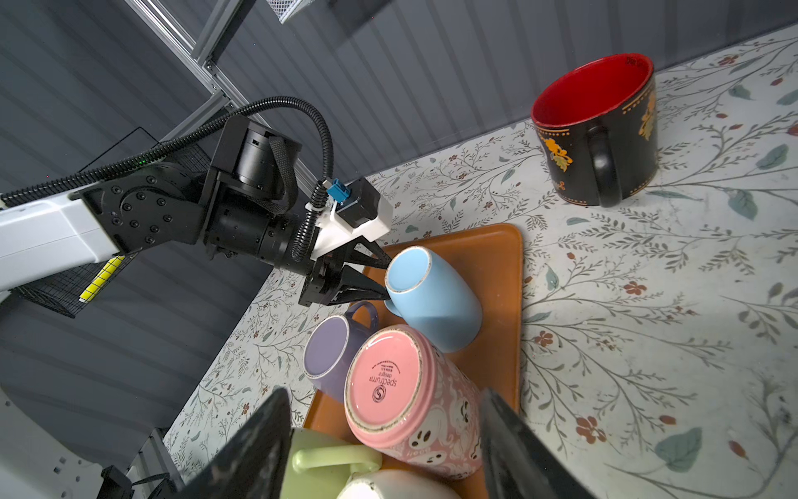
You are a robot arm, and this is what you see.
To wedge a folded napkin into the gap between the black mug near [635, 151] and the base-up blue mug near [435, 302], which side of the black mug near [635, 151] should it go against, from the camera's view: right or left?
left
If the robot grabbed the base-up blue mug near [435, 302] when it meant to grab the black mug near [635, 151], did it err to the left or right?
left
Trimming the image upward from its lower edge, which of the black mug near [635, 151] or the base-up blue mug near [435, 302] is the first to be trimmed off?
the base-up blue mug
